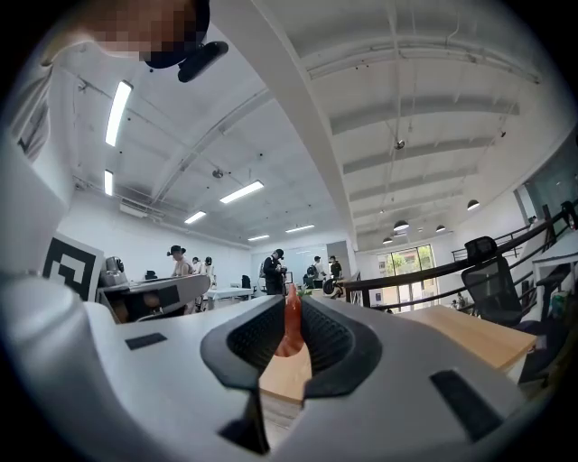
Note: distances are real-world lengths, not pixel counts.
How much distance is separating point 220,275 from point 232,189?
4.311 m

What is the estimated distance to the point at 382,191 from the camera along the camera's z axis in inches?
175.42

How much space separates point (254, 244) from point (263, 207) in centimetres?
257.7

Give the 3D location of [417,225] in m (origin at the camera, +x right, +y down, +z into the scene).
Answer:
(6.614, -0.224, 5.665)

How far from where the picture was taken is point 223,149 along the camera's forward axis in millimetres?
2686

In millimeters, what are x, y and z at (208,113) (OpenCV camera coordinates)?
(-1451, -2024, 1720)

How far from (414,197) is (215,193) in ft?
26.054

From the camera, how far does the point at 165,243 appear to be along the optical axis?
439.5cm

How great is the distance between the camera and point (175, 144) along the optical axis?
2.098 m

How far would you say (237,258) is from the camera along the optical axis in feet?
23.073

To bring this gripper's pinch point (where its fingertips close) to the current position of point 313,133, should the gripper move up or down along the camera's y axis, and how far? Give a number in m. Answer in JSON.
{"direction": "up", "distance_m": 0.835}

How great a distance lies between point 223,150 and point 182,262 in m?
2.550

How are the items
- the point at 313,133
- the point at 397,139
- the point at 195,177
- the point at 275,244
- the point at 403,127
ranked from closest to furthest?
the point at 313,133
the point at 397,139
the point at 403,127
the point at 195,177
the point at 275,244

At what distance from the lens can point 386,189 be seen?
4.374m

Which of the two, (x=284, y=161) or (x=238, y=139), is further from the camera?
(x=284, y=161)

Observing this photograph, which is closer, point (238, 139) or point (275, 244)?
point (238, 139)

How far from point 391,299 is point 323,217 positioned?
6757 mm

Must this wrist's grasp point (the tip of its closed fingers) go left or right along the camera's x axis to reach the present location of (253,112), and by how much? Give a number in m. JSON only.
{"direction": "left", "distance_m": 0.628}

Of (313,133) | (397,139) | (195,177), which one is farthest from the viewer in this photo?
(195,177)

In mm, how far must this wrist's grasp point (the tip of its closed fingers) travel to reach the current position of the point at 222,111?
2897

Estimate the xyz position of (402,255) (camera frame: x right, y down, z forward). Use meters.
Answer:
(5.791, 1.386, 5.939)

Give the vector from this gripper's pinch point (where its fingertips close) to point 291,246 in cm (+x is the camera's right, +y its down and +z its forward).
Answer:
(-1.3, 83.2, 676.3)

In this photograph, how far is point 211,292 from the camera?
286.3 centimetres

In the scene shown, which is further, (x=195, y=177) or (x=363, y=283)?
(x=195, y=177)

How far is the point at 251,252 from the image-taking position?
7397mm

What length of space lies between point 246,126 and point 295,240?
5415 millimetres

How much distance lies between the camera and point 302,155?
315.4 centimetres
